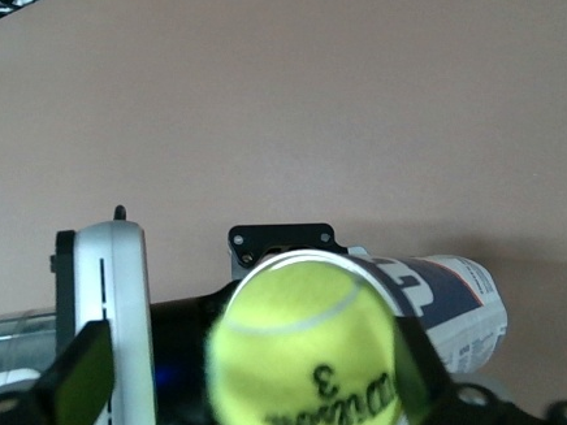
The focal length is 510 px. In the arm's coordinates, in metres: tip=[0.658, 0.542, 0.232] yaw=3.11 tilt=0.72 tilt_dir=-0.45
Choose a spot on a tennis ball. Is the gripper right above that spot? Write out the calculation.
Tennis ball: pixel (299, 352)
Spot straight below the gripper: (253, 329)
Offset right in the picture ≈ 0.020 m
Offset up in the picture ≈ -0.004 m
Picture right, in the arm's axes = (cos(yaw), sin(yaw)) = (cos(3.11), sin(3.11)) = (-1.000, 0.032)
Picture up, in the arm's axes = (-sin(yaw), cos(yaw)) = (-0.032, -1.000)
Move = offset right · picture right + offset up · picture up = 0.020 · (-1.000, 0.032) + (-0.004) · (-0.032, -1.000) = (-0.020, 0.005) m
New position = tip + move = (0.658, 0.542) + (-0.020, 0.005) = (0.638, 0.547) m
Length of the move = √((-0.020)² + 0.005²) = 0.021 m
Lined up (within 0.02 m)? 0.021 ≥ 0.02, so no
